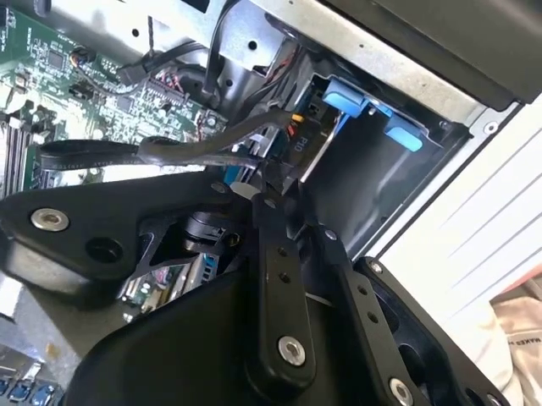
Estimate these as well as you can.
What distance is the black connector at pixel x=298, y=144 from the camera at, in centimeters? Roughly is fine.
15 centimeters.
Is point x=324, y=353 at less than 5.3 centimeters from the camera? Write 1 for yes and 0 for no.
0
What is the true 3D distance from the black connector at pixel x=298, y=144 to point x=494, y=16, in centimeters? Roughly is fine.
8 centimeters.
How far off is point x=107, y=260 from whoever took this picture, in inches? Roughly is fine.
3 inches.
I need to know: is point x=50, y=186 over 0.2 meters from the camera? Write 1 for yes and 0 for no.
1
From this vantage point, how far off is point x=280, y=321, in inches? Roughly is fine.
3 inches.
